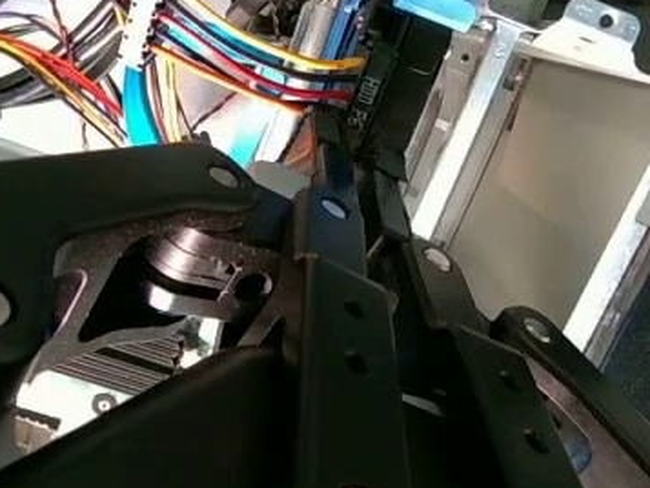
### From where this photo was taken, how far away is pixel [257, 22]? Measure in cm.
27.8 cm.

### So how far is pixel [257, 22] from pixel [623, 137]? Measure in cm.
14.4 cm.

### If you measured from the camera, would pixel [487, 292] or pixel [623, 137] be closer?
Pixel [623, 137].

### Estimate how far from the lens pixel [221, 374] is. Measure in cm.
8.4 cm.

